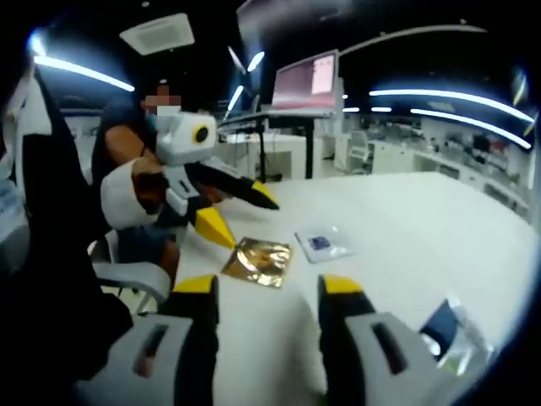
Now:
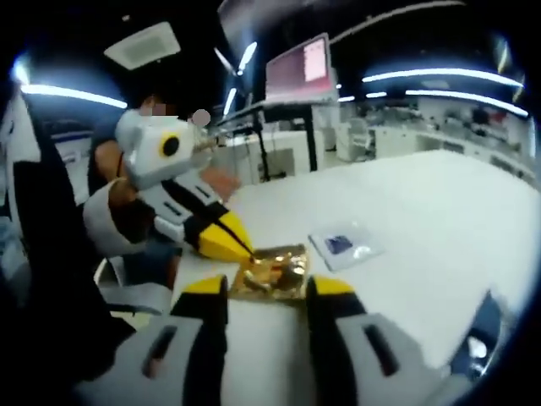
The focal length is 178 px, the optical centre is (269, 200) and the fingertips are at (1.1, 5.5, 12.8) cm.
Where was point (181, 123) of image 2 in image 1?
[209, 117]
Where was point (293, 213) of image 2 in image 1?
[284, 213]
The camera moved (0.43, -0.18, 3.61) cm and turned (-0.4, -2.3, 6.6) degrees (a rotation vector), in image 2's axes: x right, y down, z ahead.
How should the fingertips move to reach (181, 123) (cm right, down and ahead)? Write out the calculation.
In image 1: (209, 117)
Lens distortion: too large to triangulate
Depth by eye ≈ 15.8 cm
Right of the camera ≈ -9.3 cm
Down from the camera ≈ -8.2 cm
Offset = (right, down, depth) - fingertips = (-9.3, -8.2, 15.8) - (1.1, 5.5, 12.8) = (-10.4, -13.7, 3.0) cm
Between the fingers? no
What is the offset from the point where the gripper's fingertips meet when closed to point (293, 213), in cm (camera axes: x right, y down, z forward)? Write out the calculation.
In image 1: (284, 213)
Lens distortion: small
With the camera's turn undone = (284, 213) rotated by (0.4, 2.3, -6.6) degrees = (293, 210)
Parallax in y = 210 - 213 = -3 px, too small to triangulate
Depth by eye ≈ 23.8 cm
Right of the camera = (x - centre x) × depth / focal length = (293 - 269) × 23.8 / 178 = 3.2 cm
Down from the camera = (y - centre y) × depth / focal length = (213 - 200) × 23.8 / 178 = 1.7 cm
Offset = (right, down, depth) - fingertips = (3.2, 1.7, 23.8) - (1.1, 5.5, 12.8) = (2.1, -3.8, 11.0) cm
Between the fingers? no
